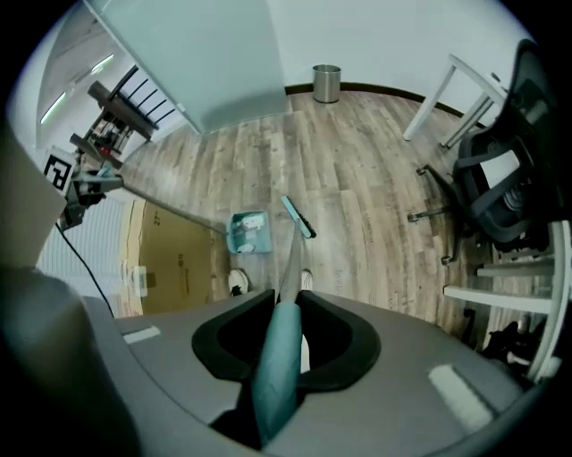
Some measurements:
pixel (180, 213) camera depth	15.1 in
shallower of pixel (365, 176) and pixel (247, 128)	Pixel (365, 176)
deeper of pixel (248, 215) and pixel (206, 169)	Pixel (206, 169)
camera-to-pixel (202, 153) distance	38.7 in
